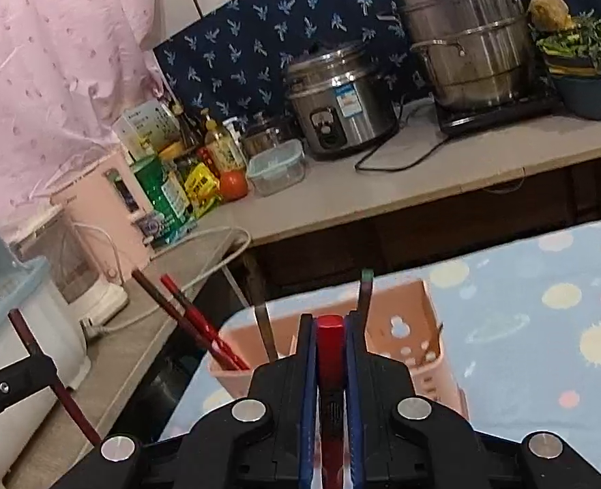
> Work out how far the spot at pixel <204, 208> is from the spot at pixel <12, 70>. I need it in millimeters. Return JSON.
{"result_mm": 629}
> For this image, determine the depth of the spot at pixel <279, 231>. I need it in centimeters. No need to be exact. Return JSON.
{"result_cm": 81}
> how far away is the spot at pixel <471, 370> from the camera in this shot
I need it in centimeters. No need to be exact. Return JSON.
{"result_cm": 39}
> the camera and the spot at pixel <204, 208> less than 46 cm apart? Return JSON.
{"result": false}
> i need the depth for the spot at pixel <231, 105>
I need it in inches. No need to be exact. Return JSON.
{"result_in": 54}
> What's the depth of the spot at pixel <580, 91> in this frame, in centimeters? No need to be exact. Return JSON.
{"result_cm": 64}
